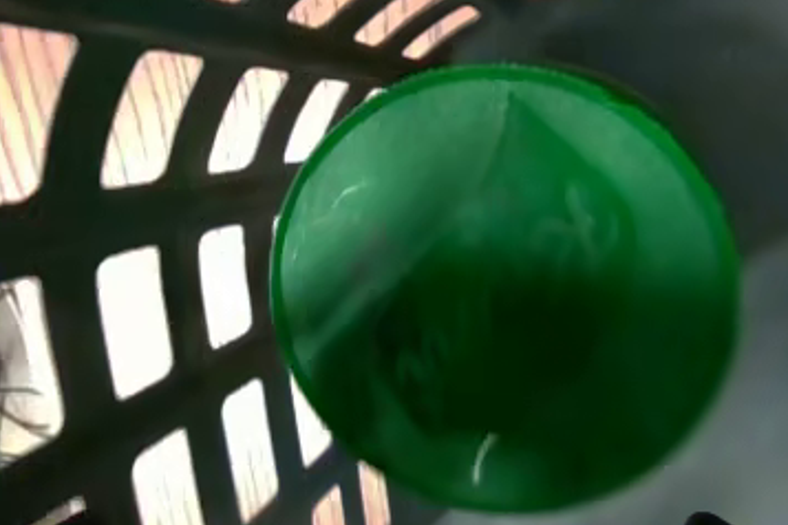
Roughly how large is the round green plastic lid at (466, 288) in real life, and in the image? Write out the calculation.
Physical span ≈ 6.4 cm
Edge pixels: (272, 288), (738, 288)
Span in pixels = 738 - 272 = 466 px
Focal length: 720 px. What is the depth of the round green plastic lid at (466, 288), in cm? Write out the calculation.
Depth = focal length × physical span / span in pixels = 720 × 6.4 / 466 = 9.9 cm
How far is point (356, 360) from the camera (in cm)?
10.7
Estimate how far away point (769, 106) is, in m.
0.155
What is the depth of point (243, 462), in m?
0.135
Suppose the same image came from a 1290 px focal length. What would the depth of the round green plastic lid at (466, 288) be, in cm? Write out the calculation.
Depth = focal length × physical span / span in pixels = 1290 × 6.4 / 466 = 17.7 cm
